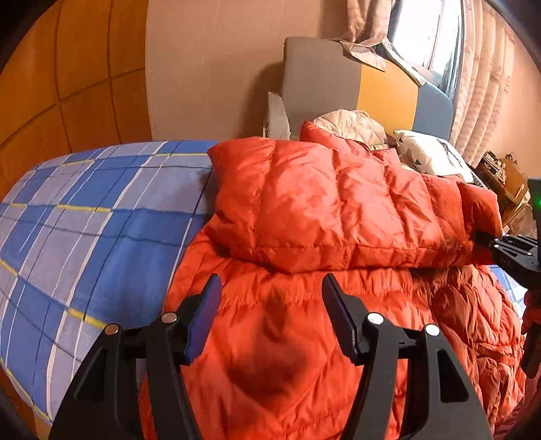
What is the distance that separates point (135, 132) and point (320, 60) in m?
1.157

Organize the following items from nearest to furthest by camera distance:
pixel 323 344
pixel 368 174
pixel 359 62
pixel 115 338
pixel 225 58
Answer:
pixel 115 338 → pixel 323 344 → pixel 368 174 → pixel 359 62 → pixel 225 58

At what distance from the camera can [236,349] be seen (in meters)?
0.120

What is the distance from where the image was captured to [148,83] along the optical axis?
0.952 m

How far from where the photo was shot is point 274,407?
9.5cm

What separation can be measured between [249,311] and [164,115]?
57.35 inches

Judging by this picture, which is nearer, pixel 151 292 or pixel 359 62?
pixel 151 292

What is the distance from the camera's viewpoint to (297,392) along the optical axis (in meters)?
0.101

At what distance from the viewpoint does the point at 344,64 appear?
704mm

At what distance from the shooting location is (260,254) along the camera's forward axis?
17.5 cm

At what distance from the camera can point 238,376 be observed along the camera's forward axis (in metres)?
0.108

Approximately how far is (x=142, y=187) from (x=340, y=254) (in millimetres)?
289

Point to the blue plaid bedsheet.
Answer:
[85, 220]

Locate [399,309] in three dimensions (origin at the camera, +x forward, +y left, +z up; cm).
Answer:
(14.9, -11.7, -7.2)

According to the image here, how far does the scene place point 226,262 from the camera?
185mm

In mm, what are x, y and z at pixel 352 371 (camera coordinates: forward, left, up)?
(112, -60, -100)

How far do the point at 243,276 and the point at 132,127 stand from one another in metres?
1.357

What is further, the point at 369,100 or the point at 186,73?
the point at 186,73
